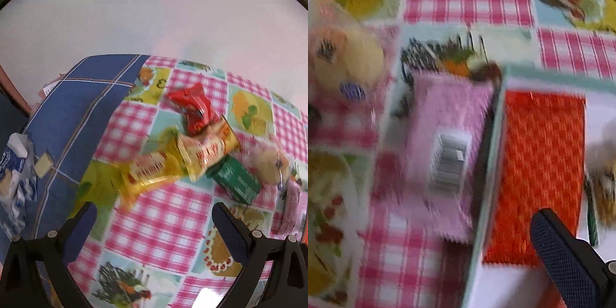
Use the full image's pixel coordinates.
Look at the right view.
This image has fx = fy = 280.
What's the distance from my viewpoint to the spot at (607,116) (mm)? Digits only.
198
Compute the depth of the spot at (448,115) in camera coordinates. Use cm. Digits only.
16.0
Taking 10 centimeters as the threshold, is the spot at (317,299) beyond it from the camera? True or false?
true
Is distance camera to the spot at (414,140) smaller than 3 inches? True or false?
false
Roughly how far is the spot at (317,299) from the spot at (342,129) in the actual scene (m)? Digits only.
0.133
